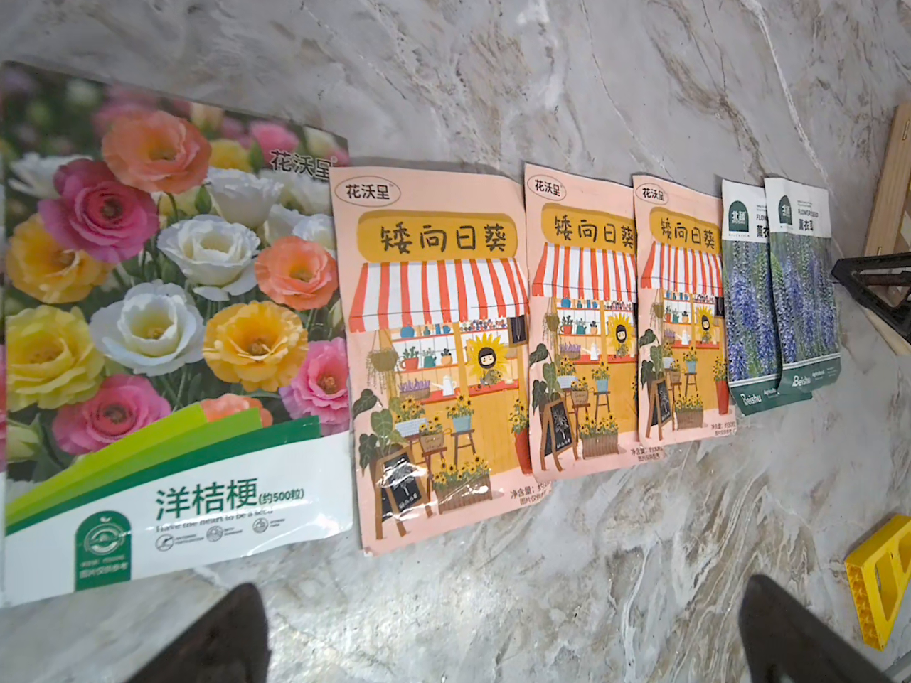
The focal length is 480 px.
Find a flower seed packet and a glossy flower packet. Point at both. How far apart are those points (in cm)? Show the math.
Flower seed packet: at (431, 231), depth ~ 24.3 cm
Glossy flower packet: at (170, 305), depth ~ 18.8 cm
Offset in the image plane ~ 10.1 cm
Depth offset = 24.3 - 18.8 = 5.5 cm
Straight-line distance = sqrt(offset in the image plane**2 + depth offset**2) = sqrt(10.1**2 + 5.5**2) = 11.5 cm
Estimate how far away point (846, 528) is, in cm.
46.6
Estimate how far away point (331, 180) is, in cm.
22.0
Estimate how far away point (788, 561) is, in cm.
41.0
